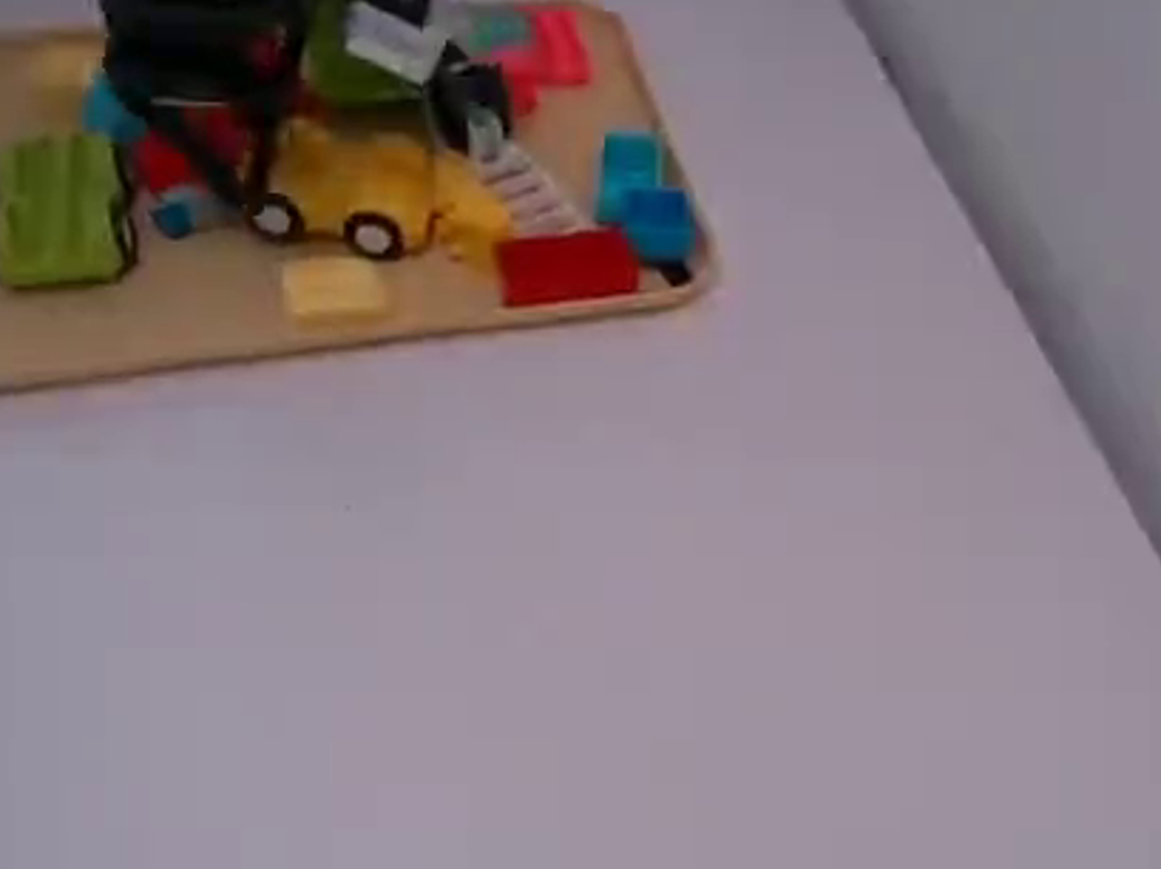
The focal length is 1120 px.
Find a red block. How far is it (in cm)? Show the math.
Location: (586, 265)
Edges: (500, 275), (635, 259)
Size in the image = sqrt((635 - 500)**2 + (275 - 259)**2) = 136 px
Physical size ~ 6.6 cm
Distance from the camera = focal length * physical size / size in the image = 1120 * 6.6 / 136 = 54.4 cm
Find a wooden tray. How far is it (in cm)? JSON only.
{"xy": [200, 299], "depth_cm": 52.7}
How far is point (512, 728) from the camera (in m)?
0.423
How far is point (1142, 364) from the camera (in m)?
0.528
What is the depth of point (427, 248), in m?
0.559
